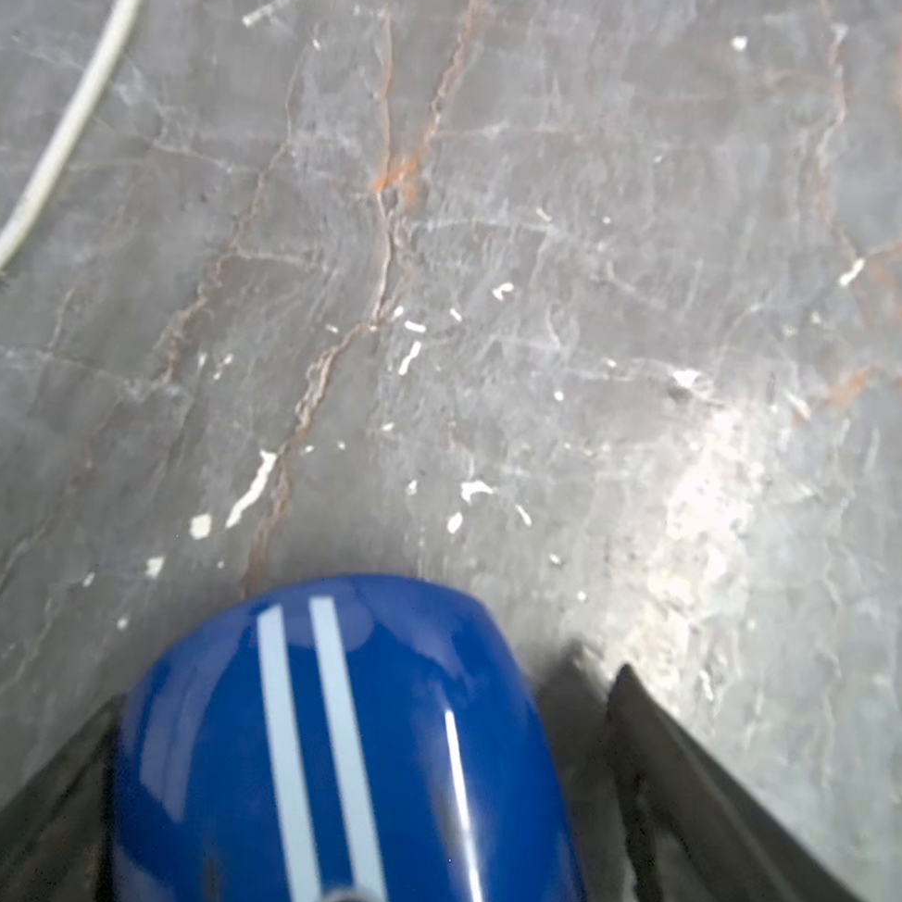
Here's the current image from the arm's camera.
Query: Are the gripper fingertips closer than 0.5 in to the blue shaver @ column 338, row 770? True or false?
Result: False
